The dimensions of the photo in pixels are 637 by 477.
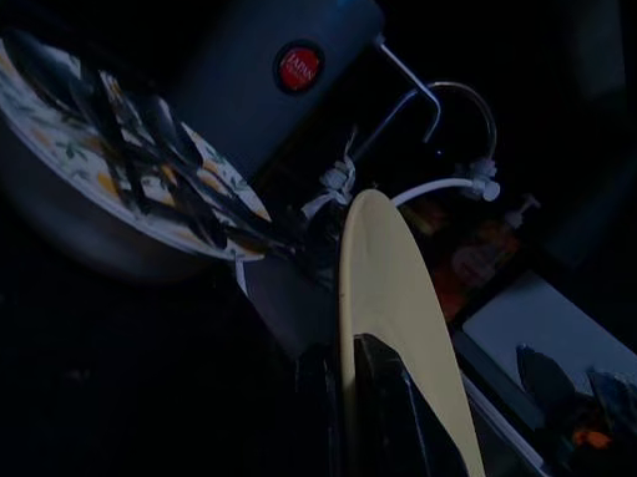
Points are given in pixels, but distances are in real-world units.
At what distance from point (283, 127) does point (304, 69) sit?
0.056 meters

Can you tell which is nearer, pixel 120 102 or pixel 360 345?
pixel 360 345

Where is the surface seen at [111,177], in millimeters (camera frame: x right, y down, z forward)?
(-94, -28, 226)

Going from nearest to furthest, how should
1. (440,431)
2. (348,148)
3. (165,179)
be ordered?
(440,431)
(165,179)
(348,148)

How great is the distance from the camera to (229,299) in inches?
13.66

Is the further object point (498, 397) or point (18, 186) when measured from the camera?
point (498, 397)

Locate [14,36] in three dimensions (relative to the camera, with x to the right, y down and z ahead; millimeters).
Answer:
(-156, -103, 252)

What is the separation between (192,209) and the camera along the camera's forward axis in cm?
25.7

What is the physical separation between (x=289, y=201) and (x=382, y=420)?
0.612 m

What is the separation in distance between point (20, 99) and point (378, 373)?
216 millimetres

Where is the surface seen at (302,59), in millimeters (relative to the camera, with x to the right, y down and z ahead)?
(-14, -150, 423)

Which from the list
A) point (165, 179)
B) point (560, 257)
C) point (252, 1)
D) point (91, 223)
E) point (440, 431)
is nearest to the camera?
point (440, 431)

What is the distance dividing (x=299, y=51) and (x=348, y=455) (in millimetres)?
394

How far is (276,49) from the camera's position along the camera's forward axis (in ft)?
1.365

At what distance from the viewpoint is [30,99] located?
22.7 centimetres

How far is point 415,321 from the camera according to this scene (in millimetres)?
233

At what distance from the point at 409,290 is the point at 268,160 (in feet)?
0.936

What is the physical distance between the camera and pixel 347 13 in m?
0.423

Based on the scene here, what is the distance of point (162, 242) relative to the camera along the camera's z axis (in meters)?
0.228

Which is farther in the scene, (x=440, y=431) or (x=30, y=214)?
(x=30, y=214)

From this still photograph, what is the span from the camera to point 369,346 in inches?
3.75

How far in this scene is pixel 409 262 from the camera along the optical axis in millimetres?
234

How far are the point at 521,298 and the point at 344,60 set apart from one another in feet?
2.015
